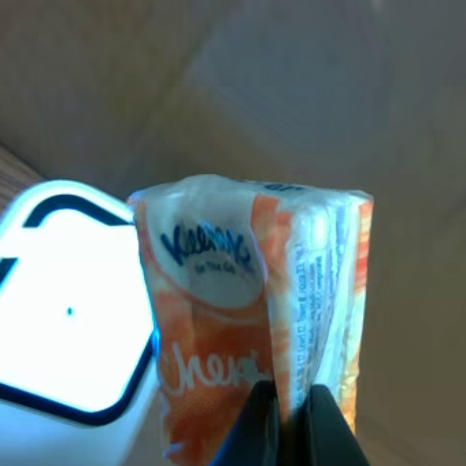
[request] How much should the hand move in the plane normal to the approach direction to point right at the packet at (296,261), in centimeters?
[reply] 0 centimetres to the left and 3 centimetres up
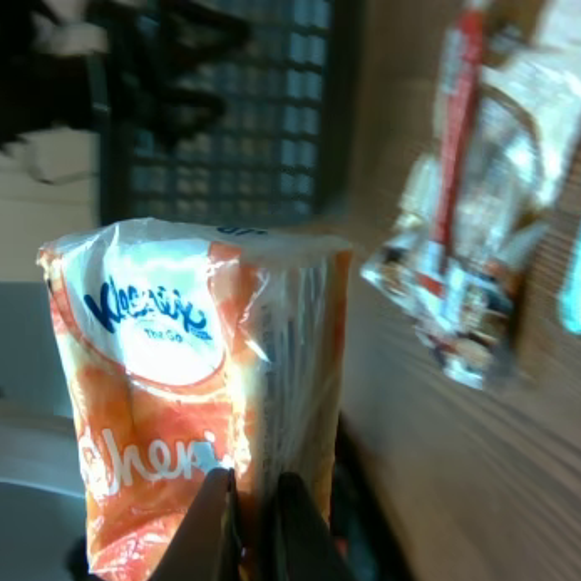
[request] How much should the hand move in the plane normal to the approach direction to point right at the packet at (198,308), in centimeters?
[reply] 1 centimetre to the left and 3 centimetres up
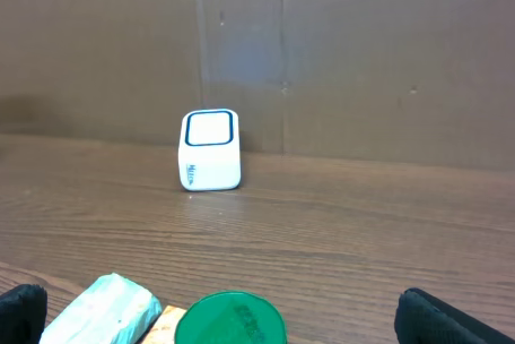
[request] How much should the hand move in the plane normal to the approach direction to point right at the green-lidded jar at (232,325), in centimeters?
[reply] 1 centimetre to the right and 10 centimetres down
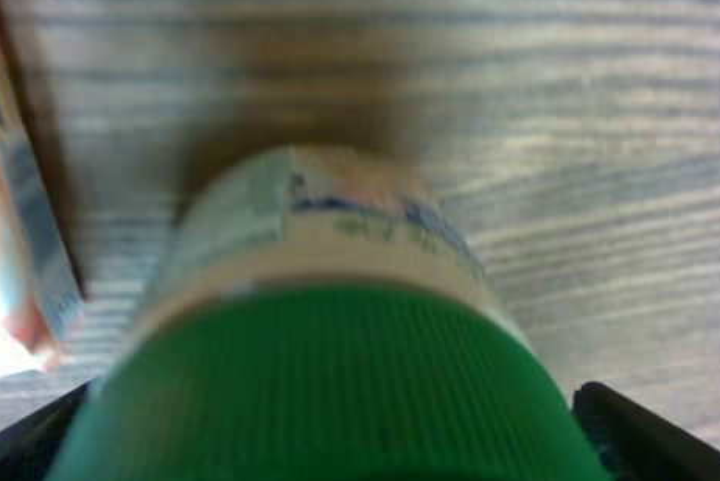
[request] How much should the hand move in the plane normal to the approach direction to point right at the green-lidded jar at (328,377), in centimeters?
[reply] 0 centimetres to the left and 3 centimetres up
